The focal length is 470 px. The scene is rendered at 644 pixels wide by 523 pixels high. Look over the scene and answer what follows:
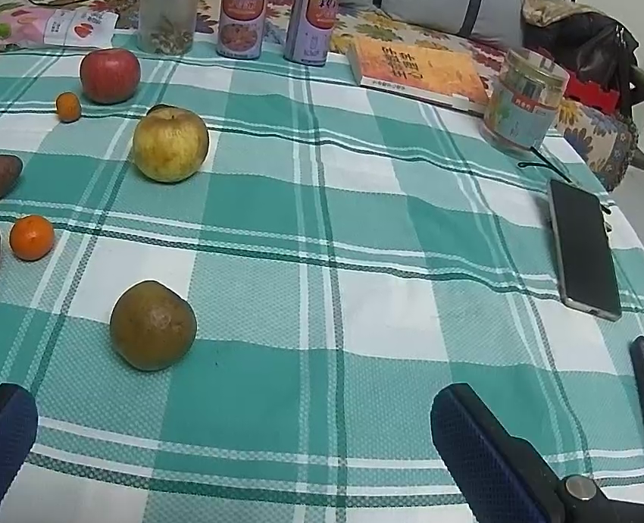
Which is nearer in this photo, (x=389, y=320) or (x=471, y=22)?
(x=389, y=320)

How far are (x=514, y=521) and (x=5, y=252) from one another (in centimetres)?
34.0

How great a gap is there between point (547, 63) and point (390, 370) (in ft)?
1.591

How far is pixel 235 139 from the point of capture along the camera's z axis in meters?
0.448

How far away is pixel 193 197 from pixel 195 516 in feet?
0.828

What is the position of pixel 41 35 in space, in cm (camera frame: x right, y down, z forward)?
(-38.5, -32.8, 51.8)

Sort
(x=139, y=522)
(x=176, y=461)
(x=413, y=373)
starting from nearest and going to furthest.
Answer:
1. (x=139, y=522)
2. (x=176, y=461)
3. (x=413, y=373)

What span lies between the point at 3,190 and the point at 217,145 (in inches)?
8.13

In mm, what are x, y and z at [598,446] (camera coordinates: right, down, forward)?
(211, 133, 282)

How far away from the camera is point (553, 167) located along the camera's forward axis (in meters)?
0.540

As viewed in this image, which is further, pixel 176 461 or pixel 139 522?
pixel 176 461

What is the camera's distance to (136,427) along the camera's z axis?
224mm

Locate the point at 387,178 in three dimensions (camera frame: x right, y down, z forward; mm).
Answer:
(66, -80, 452)

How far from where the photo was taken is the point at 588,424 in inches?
11.55

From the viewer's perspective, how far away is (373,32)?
1.142 meters

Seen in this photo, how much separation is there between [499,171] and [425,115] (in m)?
0.132

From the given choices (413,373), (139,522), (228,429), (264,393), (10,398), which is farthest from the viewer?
(413,373)

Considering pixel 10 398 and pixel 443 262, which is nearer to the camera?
pixel 10 398

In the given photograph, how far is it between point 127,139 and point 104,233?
13.5cm

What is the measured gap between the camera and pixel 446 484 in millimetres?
244

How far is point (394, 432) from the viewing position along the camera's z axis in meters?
0.262

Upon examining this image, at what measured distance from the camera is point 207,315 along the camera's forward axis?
0.950ft

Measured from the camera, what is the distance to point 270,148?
1.466 ft
